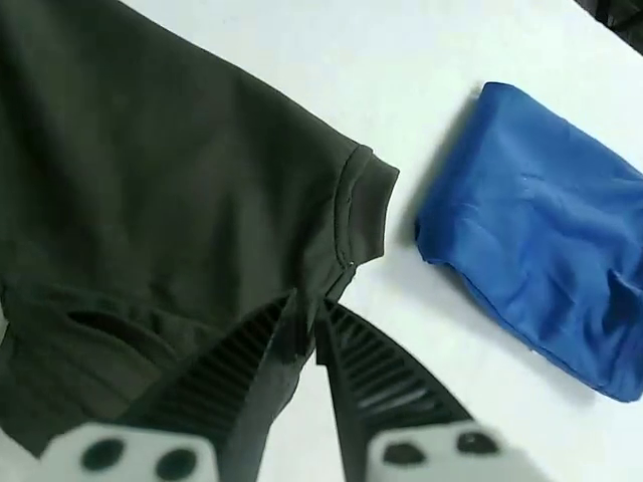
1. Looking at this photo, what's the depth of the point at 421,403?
Around 88 millimetres.
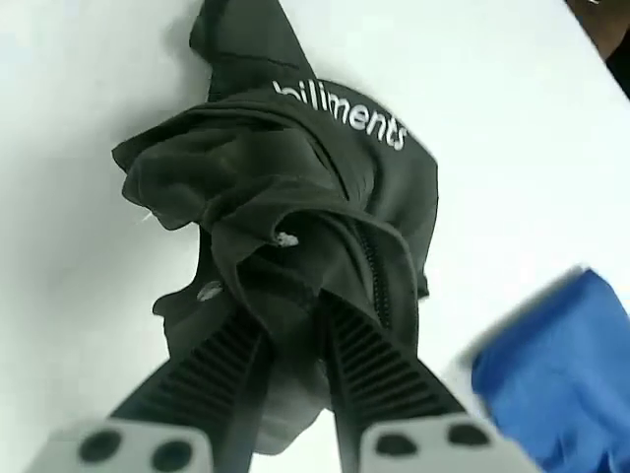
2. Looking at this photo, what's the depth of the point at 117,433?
Around 73 millimetres.
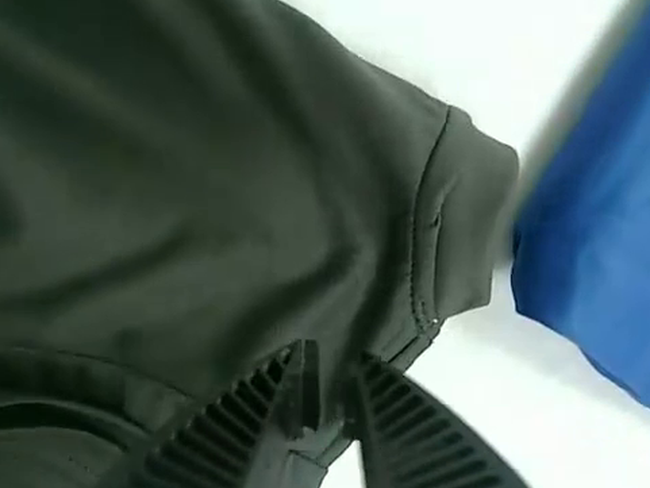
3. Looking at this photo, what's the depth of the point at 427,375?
Around 202 millimetres.
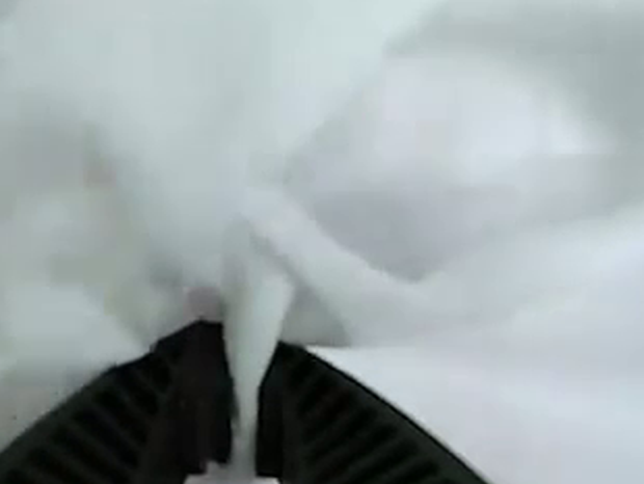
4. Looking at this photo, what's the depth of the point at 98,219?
Around 142 millimetres.
